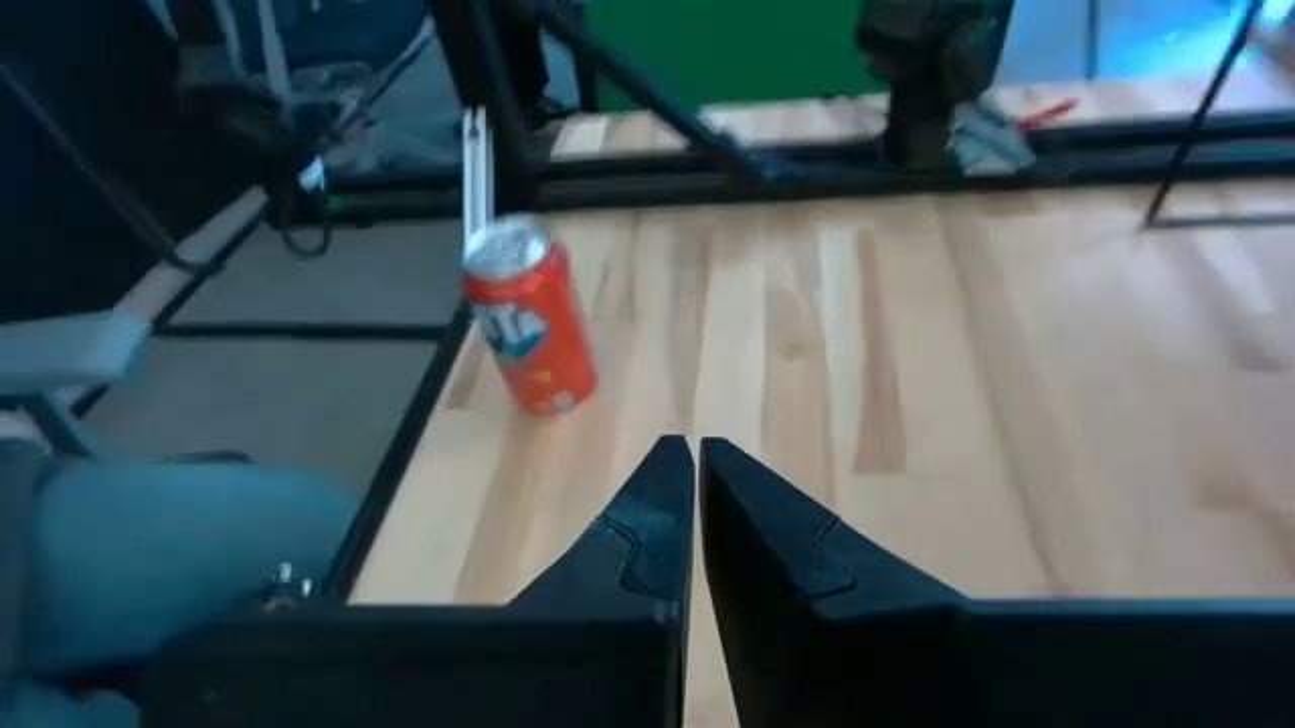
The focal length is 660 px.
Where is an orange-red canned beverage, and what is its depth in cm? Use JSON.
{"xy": [519, 286], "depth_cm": 37.2}
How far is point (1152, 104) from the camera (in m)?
0.595
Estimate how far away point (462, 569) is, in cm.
38.2
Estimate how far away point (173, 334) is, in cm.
201.7
